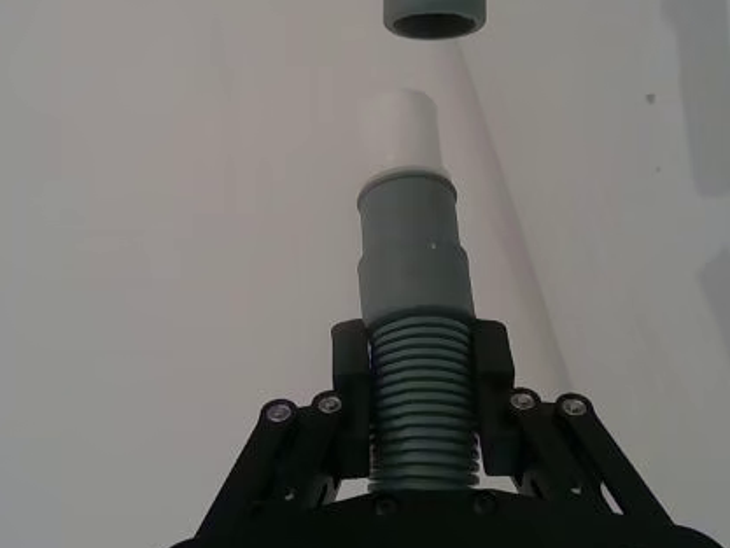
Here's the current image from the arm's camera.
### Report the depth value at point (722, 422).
9.6 in

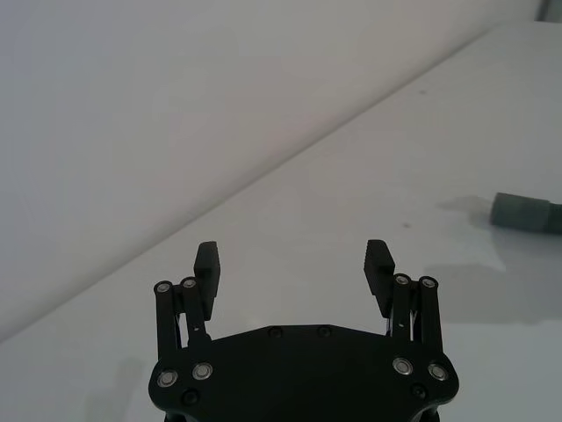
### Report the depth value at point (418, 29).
20.9 in

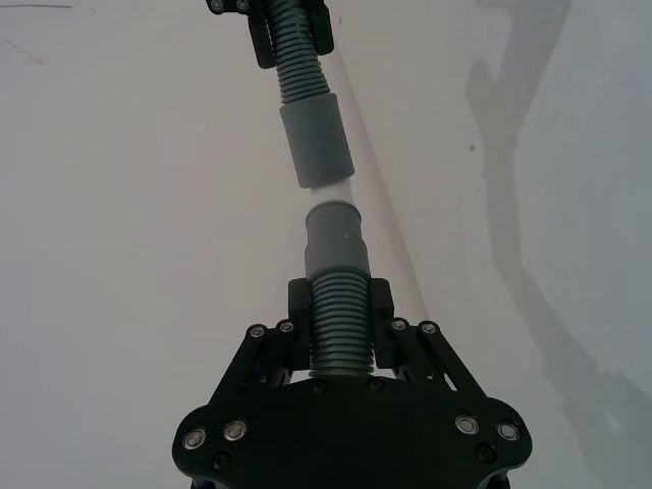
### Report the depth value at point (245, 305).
17.1 in

